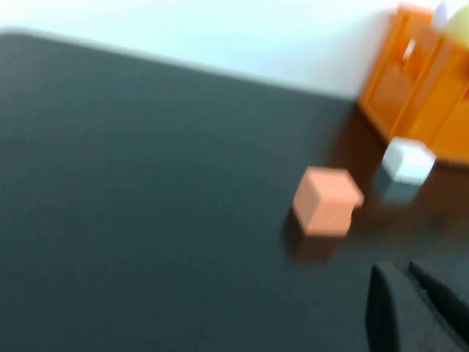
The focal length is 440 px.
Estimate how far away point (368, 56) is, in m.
0.590
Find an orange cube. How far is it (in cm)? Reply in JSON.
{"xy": [325, 200], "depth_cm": 33.3}
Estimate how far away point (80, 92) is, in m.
0.447
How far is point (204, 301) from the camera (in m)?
0.271
